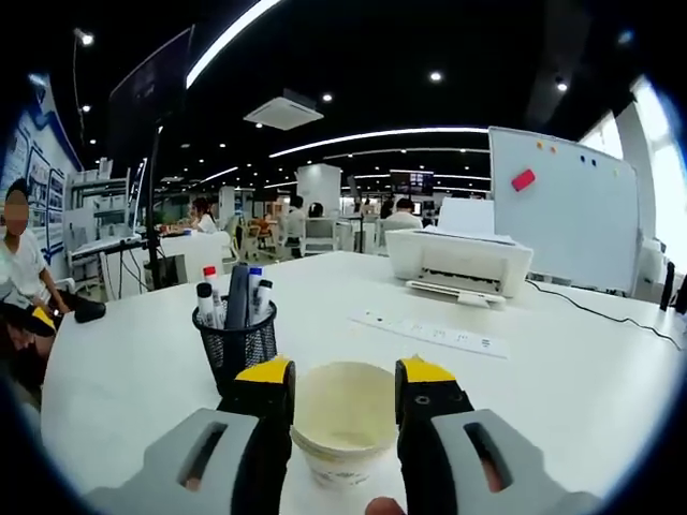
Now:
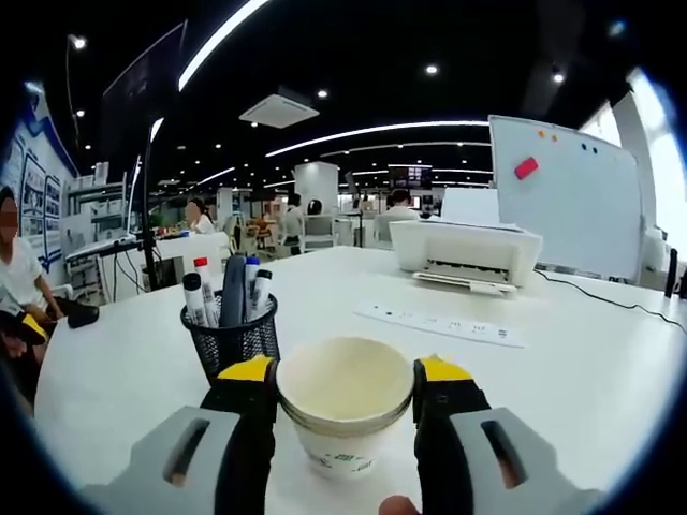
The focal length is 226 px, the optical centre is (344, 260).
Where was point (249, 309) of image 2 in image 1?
[252, 314]
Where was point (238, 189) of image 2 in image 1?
[241, 188]
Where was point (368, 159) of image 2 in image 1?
[371, 163]
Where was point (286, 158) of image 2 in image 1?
[289, 159]
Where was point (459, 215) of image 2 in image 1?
[455, 226]
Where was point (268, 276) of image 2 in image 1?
[269, 285]
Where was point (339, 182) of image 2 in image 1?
[342, 185]
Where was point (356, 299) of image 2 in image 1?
[351, 305]
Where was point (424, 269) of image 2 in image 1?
[418, 278]
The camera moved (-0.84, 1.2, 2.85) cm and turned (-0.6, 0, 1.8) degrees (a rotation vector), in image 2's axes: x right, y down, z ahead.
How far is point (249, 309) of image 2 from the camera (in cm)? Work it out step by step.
Same point in image 1: (252, 314)
Lens distortion: too large to triangulate
Depth ~ 19.3 cm
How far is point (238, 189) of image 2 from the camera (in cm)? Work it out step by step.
Same point in image 1: (241, 188)
Lens distortion: too large to triangulate
Depth ~ 508.7 cm
